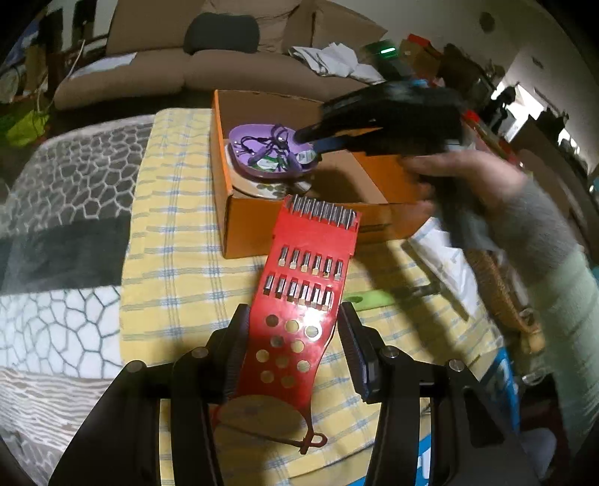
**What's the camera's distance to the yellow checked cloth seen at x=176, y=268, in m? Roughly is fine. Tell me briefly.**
Maybe 0.21 metres.

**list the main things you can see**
red grater, orange-brown box, purple bowl, checked cloth, sofa, black gripper, a hand

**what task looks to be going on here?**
moving household items into or out of a box

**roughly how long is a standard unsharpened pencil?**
about 19 cm

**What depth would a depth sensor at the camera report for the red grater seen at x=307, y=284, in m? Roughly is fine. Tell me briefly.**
Somewhere near 0.12 metres.

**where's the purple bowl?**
The purple bowl is in the open orange-brown box.

